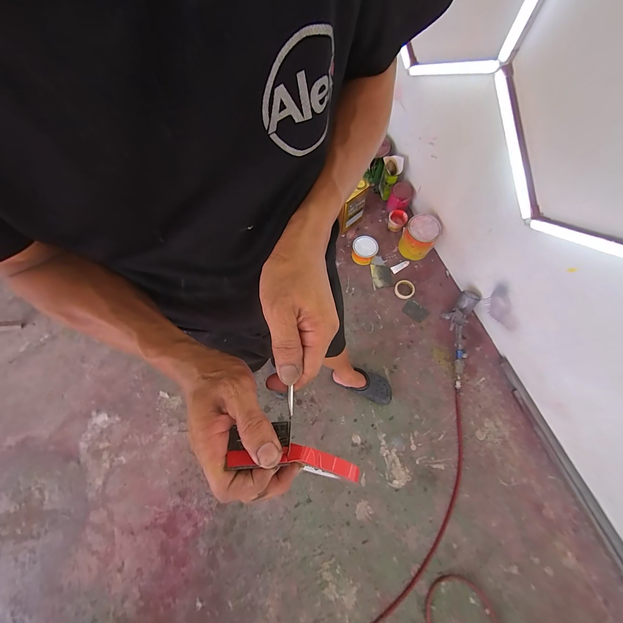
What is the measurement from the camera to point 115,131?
6.53 inches

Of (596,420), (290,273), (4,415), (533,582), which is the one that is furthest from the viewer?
(4,415)

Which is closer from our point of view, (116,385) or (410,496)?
(410,496)

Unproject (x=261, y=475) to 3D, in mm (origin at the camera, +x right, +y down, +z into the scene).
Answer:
(-39, 128, 221)

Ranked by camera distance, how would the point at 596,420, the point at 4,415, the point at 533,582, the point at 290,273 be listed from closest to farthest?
1. the point at 290,273
2. the point at 596,420
3. the point at 533,582
4. the point at 4,415

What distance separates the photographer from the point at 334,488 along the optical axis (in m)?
1.119

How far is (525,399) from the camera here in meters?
1.227

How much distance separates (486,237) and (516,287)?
0.784 ft

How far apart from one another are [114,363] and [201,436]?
1388 millimetres

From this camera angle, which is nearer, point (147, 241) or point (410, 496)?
point (147, 241)

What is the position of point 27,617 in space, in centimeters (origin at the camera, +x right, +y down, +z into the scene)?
(-105.8, 114.0, 105.8)

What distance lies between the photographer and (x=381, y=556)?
1.078 metres

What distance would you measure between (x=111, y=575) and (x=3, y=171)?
60.65 inches

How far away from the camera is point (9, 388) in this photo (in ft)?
4.345

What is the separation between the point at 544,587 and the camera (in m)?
1.050

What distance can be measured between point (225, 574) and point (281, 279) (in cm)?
133.1

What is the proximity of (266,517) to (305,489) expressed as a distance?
182 millimetres

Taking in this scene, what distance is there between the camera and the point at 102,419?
1248 millimetres

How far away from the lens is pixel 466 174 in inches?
45.79

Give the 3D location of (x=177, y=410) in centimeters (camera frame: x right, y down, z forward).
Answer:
(-58.9, 43.3, 124.8)

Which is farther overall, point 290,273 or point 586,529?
point 586,529

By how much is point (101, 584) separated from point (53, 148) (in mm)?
1595

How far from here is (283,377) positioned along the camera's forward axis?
0.245 m
